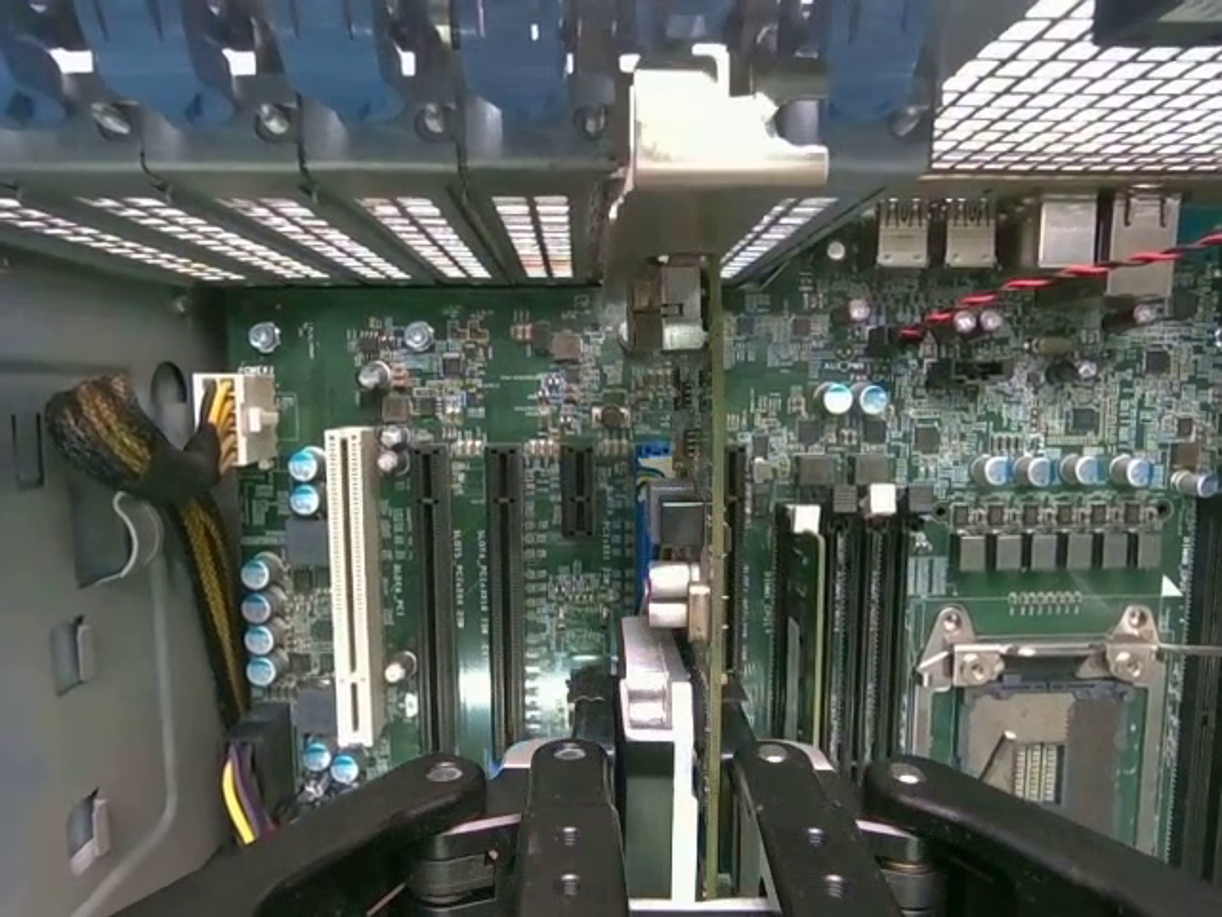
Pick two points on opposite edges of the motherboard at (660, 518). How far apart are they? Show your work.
True size: about 27.5 cm
Endpoints: (240, 494), (1191, 550)
Size in the image = sqrt((1191 - 240)^2 + (550 - 494)^2) = 953 px
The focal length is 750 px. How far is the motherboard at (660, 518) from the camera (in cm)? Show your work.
Distance from the camera = focal length * true size / size in the image = 750 * 27.5 / 953 = 21.6 cm
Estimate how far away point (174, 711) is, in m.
0.189
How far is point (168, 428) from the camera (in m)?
0.191
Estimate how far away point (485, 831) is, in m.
0.095
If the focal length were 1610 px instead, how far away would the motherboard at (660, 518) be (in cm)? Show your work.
Distance from the camera = focal length * true size / size in the image = 1610 * 27.5 / 953 = 46.5 cm
